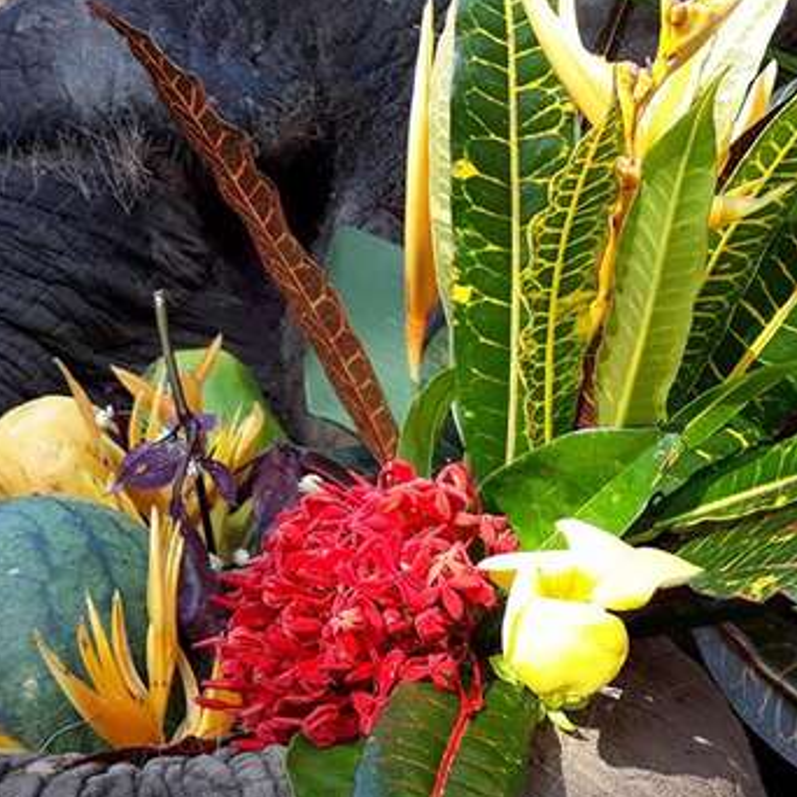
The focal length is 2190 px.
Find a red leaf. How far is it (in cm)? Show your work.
Location: (269, 236)
Edges: (101, 3), (395, 446)
Apparent span = √((395 - 101)² + (446 - 3)²) = 532 px
True span ≈ 28.3 cm
Depth = focal length · true span / apparent span = 2190 · 28.3 / 532 = 116.5 cm
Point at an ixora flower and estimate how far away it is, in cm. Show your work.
Location: (355, 604)
Edges: (234, 716), (476, 492)
Apparent span = √((476 - 234)² + (716 - 492)²) = 330 px
True span ≈ 16.1 cm
Depth = focal length · true span / apparent span = 2190 · 16.1 / 330 = 106.8 cm
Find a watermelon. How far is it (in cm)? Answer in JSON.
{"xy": [3, 611], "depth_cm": 120.2}
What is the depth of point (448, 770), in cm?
100.4
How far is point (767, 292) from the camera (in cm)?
115.7
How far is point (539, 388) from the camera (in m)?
1.121
